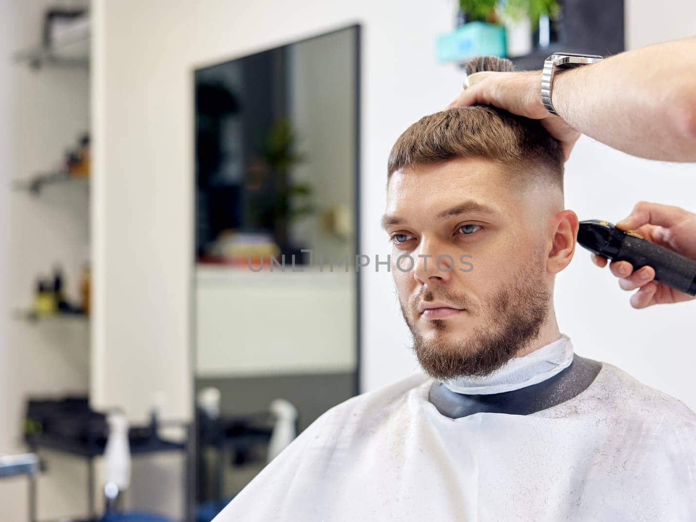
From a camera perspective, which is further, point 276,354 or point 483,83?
point 276,354

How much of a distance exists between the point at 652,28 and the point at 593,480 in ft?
3.61

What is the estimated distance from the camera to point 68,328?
4.38 metres

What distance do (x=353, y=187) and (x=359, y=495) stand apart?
145 centimetres

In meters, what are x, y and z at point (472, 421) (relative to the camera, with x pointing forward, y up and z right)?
(1.28, -0.27, 0.21)

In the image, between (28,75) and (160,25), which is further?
(28,75)

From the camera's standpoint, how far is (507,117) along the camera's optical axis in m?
1.27

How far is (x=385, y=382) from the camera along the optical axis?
8.19 ft

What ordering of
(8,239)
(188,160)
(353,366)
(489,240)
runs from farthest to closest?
(8,239) > (188,160) > (353,366) > (489,240)

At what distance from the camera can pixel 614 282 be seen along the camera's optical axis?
175 cm

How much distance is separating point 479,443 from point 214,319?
207 centimetres

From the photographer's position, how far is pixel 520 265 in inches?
48.9

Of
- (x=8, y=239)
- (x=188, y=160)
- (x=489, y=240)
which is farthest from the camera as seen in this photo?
(x=8, y=239)

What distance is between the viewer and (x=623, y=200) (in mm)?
1762

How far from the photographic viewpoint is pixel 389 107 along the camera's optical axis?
246cm

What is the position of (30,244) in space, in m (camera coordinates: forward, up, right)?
(4.26, 0.09, -1.74)

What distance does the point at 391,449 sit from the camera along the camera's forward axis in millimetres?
1350

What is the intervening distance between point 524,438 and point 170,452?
7.93 feet

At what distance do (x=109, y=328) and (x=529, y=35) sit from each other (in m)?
2.43

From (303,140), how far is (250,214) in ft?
1.34

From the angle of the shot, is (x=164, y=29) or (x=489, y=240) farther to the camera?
(x=164, y=29)

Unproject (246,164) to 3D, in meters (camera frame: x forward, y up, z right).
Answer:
(3.02, 0.38, -0.40)

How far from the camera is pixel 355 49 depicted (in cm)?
259
